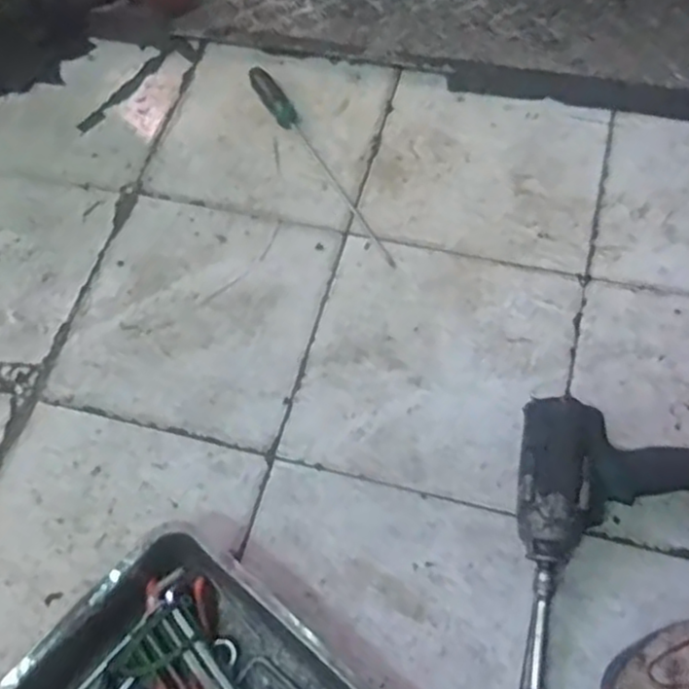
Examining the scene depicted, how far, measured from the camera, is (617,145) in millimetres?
904

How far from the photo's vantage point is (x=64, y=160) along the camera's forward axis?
3.286 ft

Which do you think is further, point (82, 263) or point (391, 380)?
point (82, 263)

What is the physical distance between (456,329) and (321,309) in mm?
166

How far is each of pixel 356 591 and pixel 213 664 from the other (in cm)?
15.1

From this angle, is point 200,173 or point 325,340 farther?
point 200,173

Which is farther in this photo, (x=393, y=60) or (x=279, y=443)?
(x=393, y=60)

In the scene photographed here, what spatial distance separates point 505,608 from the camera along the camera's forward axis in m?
0.68

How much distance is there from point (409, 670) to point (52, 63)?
0.98 m

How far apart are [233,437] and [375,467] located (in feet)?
0.54

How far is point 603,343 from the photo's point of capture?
784 mm

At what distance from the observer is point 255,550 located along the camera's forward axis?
735 mm

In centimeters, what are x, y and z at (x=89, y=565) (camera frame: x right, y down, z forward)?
(-26.8, 23.3, 75.2)

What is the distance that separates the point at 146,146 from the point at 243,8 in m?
0.27

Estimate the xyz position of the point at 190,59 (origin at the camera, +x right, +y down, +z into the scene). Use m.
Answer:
(-0.230, -0.427, 1.054)

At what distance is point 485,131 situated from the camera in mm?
941

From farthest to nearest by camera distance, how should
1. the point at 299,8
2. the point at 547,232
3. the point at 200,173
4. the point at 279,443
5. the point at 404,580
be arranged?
the point at 299,8, the point at 200,173, the point at 547,232, the point at 279,443, the point at 404,580

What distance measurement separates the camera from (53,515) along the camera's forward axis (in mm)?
776

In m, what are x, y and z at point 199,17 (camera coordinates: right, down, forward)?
(-0.216, -0.493, 1.057)

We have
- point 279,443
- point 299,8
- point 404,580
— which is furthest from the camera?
point 299,8

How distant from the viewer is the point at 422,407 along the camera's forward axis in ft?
2.54

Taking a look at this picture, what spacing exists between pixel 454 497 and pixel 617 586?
0.18m

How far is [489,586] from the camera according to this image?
2.259 ft
